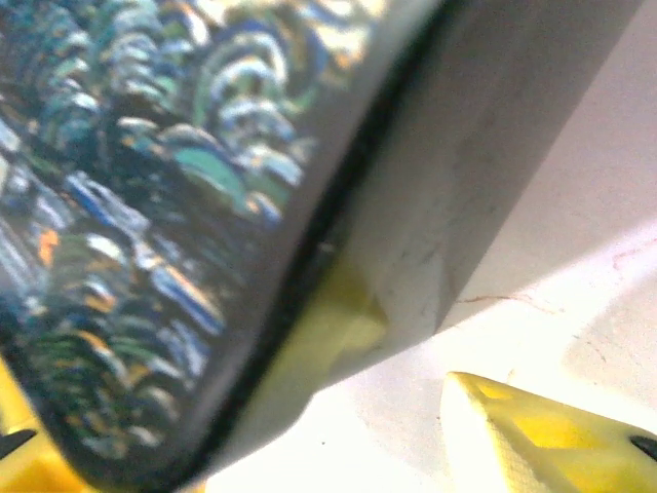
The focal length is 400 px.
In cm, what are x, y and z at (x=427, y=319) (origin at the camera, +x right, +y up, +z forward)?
(2.4, -1.8, 9.5)

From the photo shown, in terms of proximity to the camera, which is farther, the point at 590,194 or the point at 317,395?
the point at 317,395

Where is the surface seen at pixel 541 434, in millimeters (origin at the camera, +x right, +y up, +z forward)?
(40, -35, 73)

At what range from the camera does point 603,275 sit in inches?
3.52

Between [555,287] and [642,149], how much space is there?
1.39 inches

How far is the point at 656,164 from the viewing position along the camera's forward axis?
0.086 meters

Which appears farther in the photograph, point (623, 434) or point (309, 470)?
point (309, 470)

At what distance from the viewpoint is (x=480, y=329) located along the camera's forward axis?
101 millimetres

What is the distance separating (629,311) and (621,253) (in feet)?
0.042

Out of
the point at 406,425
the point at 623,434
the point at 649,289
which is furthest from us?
the point at 406,425

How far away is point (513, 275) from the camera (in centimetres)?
9.8

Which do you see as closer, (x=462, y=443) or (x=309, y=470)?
(x=462, y=443)

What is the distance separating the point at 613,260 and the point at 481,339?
3.4 centimetres

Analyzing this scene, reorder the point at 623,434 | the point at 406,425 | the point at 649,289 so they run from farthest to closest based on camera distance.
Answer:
the point at 406,425 > the point at 649,289 > the point at 623,434

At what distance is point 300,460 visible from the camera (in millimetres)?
122

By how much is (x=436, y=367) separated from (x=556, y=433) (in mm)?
36

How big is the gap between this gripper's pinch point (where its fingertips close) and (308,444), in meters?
0.038

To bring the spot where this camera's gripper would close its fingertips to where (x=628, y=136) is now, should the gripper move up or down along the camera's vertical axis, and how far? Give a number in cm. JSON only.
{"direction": "up", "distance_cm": 5.8}

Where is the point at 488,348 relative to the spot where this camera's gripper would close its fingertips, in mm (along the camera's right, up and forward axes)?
(39, 8, 6)

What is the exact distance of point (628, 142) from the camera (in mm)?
89

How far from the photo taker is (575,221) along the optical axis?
93 millimetres

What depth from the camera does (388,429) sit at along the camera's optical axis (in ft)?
0.360

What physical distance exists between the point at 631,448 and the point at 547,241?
0.047 m

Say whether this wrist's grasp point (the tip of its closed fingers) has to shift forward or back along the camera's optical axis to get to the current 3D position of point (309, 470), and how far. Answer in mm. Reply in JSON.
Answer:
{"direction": "forward", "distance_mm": 26}

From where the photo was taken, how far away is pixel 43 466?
0.193 ft

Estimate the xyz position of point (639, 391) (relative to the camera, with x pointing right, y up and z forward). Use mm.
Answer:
(67, -31, 85)
